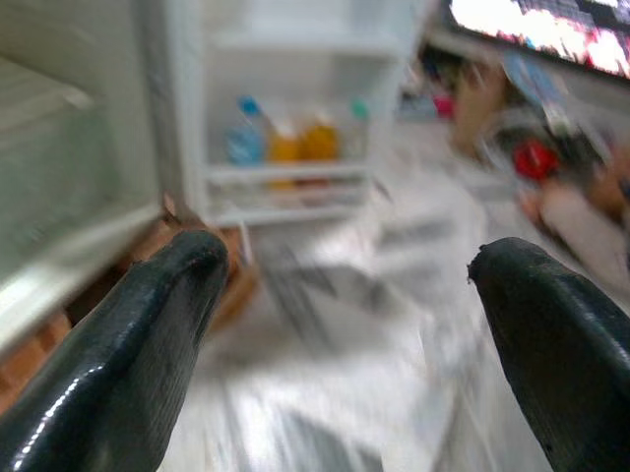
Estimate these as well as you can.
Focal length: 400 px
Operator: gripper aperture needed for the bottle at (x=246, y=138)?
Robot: Around 7.3 cm.
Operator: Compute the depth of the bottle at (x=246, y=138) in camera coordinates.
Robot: Around 74.6 cm.
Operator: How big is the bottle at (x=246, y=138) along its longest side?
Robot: Around 12.6 cm.
